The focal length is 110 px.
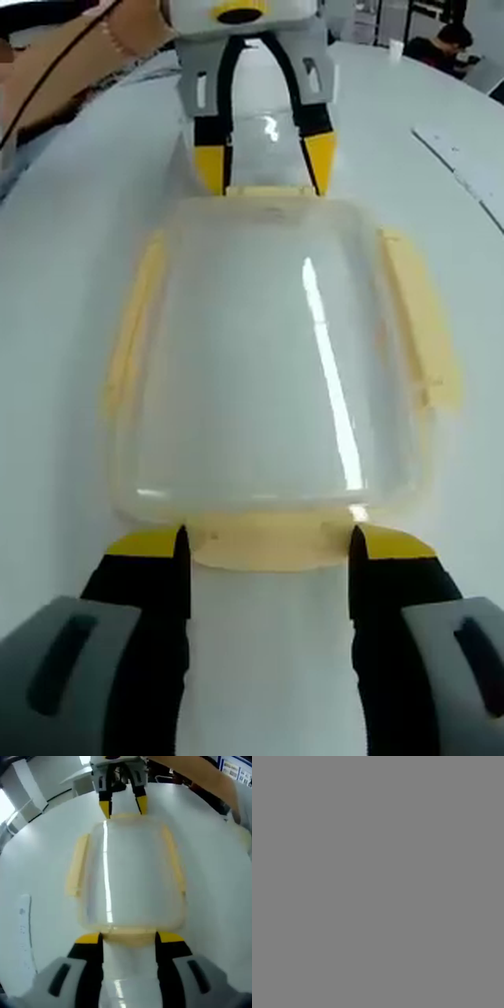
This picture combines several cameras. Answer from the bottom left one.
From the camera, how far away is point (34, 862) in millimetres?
220

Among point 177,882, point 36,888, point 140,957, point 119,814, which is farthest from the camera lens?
point 119,814

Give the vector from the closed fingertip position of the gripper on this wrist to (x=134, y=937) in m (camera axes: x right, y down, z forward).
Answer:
(0.011, 0.021, 0.007)

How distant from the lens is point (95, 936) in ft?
0.31

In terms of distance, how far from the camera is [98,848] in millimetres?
194

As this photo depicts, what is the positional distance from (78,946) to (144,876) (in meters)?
0.12

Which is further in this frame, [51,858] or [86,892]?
[51,858]

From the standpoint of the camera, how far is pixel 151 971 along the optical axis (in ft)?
0.36

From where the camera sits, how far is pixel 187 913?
133 millimetres

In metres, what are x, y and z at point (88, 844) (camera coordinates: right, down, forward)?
(-0.074, -0.073, 0.203)

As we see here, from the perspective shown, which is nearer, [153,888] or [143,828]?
[153,888]

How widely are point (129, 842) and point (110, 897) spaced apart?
0.335 feet

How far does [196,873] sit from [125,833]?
14.9cm

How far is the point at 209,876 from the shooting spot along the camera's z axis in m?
0.15

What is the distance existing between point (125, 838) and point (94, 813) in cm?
15.1

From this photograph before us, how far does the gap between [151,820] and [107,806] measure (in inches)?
3.88

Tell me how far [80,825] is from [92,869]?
153 millimetres

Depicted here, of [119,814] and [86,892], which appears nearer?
[86,892]

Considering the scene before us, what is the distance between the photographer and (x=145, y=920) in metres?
0.14

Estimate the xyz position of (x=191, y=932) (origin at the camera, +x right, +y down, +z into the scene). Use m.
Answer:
(0.092, 0.071, 0.123)

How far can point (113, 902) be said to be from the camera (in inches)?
5.95

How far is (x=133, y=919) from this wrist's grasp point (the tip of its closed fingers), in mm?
19

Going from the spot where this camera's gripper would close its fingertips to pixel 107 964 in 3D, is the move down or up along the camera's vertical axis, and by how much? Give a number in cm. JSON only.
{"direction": "down", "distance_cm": 6.4}

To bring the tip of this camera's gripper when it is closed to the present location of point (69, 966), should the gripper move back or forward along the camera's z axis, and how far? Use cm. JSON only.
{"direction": "back", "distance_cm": 7.6}

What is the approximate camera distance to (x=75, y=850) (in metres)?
0.20

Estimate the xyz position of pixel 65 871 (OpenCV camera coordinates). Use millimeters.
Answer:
(-116, -20, 189)

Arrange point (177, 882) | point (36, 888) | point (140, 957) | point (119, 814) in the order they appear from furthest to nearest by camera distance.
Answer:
point (119, 814) > point (36, 888) > point (177, 882) > point (140, 957)
